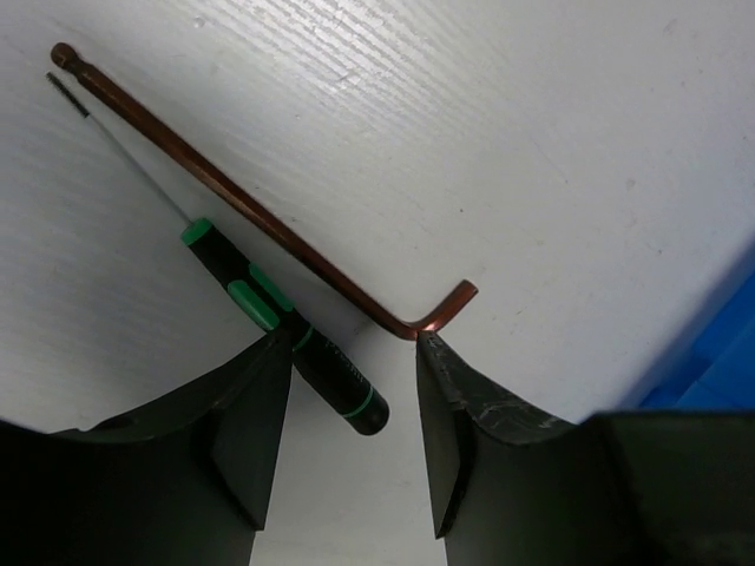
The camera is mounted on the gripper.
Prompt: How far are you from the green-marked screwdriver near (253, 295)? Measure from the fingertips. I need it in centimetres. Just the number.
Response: 3.4

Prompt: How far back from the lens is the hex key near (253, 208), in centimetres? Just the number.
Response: 14.1

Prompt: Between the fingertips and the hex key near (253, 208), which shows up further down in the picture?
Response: The fingertips

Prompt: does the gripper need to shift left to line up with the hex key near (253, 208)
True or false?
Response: True

